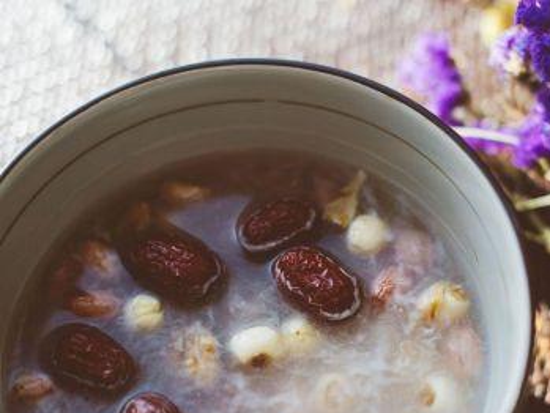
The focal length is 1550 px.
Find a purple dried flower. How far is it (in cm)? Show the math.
Position in the image: (434, 76)
Edges: (419, 37), (451, 123)
Size in pixels = sqrt((451 - 419)**2 + (123 - 37)**2) = 92 px
True size ~ 2.9 cm
Distance from the camera = focal length * true size / size in pixels = 1550 * 2.9 / 92 = 48.9 cm
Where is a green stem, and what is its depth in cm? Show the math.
Position in the image: (487, 134)
Edges: (453, 128), (517, 141)
Size in pixels = sqrt((517 - 453)**2 + (141 - 128)**2) = 65 px
True size ~ 2.0 cm
Distance from the camera = focal length * true size / size in pixels = 1550 * 2.0 / 65 = 47.7 cm
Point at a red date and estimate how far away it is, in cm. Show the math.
Position in the image: (172, 264)
Edges: (122, 238), (221, 286)
Size in pixels = sqrt((221 - 122)**2 + (286 - 238)**2) = 110 px
True size ~ 2.9 cm
Distance from the camera = focal length * true size / size in pixels = 1550 * 2.9 / 110 = 40.9 cm
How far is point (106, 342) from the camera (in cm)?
39.9
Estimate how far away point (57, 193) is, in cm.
40.1
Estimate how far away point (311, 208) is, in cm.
42.2
